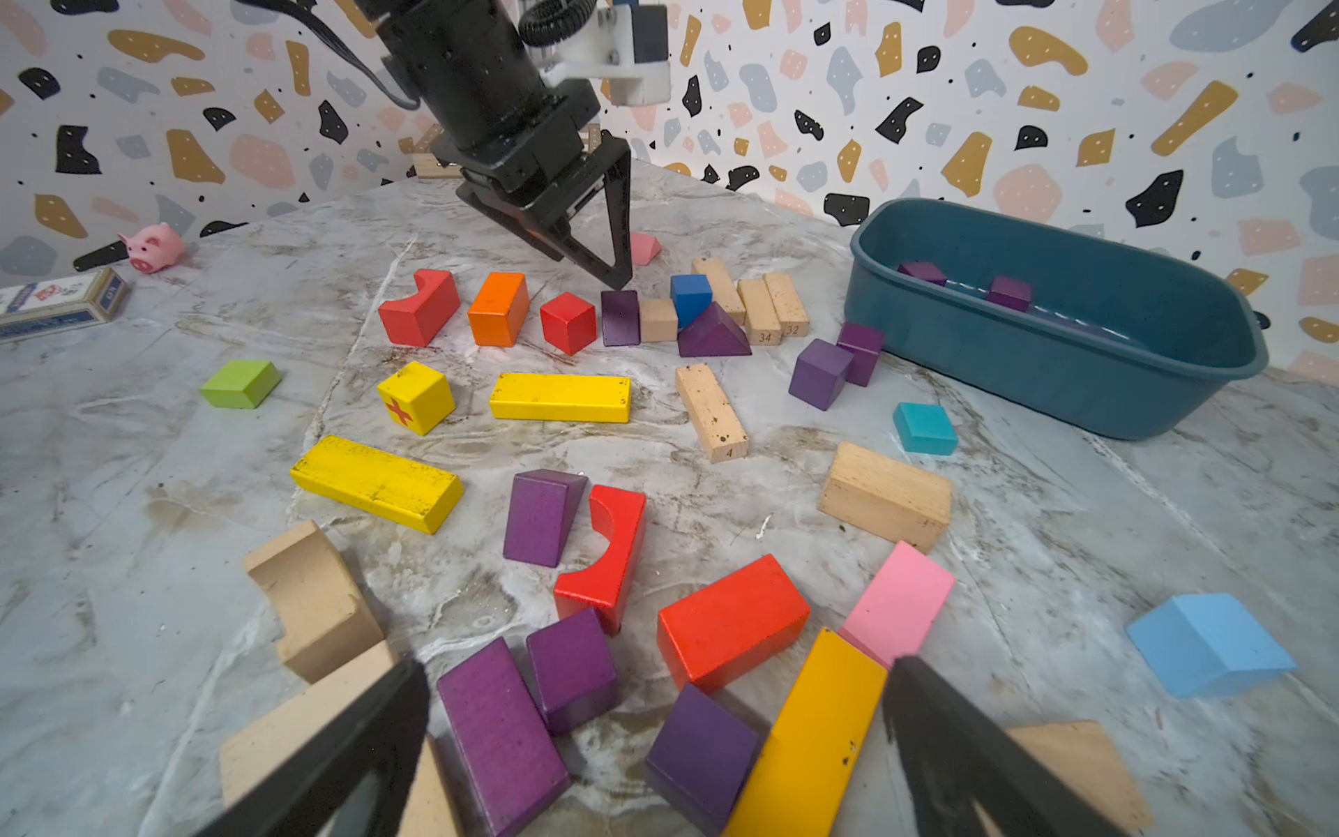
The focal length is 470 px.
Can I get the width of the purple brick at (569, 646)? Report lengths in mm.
It measures about 29 mm.
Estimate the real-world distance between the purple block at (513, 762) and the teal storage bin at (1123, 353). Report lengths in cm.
36.9 cm
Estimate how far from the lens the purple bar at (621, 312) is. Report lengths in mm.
It's 368 mm away.
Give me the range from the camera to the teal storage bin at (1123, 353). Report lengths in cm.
Close to 27.2 cm.
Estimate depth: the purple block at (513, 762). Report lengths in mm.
170 mm from the camera.
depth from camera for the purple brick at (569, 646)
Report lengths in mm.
Its depth is about 184 mm.
